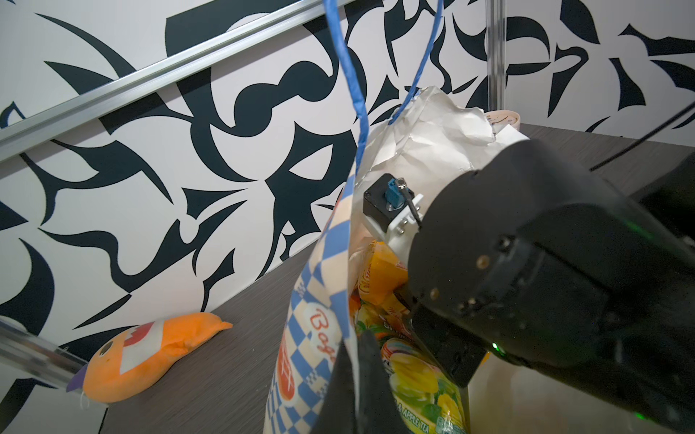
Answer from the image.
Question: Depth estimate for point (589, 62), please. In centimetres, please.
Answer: 54.7 centimetres

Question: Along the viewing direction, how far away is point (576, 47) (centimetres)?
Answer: 55.1 centimetres

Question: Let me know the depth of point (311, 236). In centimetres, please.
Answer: 63.4 centimetres

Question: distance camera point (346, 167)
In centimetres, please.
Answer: 61.9 centimetres

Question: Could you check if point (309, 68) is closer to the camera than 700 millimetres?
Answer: yep

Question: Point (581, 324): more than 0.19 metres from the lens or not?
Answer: nope

